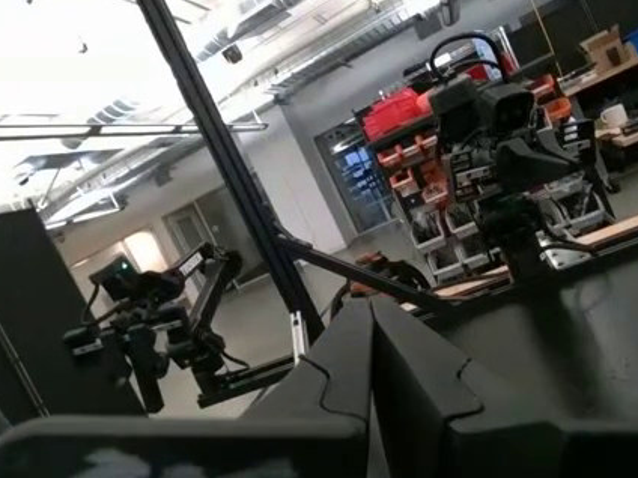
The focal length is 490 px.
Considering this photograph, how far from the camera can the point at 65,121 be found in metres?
4.190

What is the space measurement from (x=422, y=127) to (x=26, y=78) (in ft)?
10.459

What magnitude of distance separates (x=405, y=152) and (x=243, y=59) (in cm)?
302.2

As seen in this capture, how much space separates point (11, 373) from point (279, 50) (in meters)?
3.689

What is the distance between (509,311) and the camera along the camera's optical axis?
27.52 inches

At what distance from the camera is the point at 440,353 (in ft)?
0.249

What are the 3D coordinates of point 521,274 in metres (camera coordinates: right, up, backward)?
(0.303, -0.053, -0.729)

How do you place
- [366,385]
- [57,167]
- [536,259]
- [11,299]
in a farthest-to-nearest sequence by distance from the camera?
[57,167] → [11,299] → [536,259] → [366,385]

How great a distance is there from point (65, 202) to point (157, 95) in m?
1.469

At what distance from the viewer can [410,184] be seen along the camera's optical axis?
246.0 centimetres

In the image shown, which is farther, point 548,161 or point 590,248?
point 590,248

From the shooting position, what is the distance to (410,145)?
7.972 feet

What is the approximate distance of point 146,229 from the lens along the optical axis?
16.504 ft

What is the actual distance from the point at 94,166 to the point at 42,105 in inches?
37.98

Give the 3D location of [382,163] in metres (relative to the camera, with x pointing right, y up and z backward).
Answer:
(0.321, 0.382, -2.450)

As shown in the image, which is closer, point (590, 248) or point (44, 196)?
point (590, 248)

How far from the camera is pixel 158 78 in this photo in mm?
4659

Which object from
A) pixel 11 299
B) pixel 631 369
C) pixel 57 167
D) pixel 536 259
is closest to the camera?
pixel 631 369

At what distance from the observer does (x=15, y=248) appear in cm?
252.5

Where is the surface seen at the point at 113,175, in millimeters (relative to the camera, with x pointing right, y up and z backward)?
(-2105, 655, -4972)

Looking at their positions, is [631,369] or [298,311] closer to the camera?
[631,369]

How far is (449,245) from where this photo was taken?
2439 millimetres
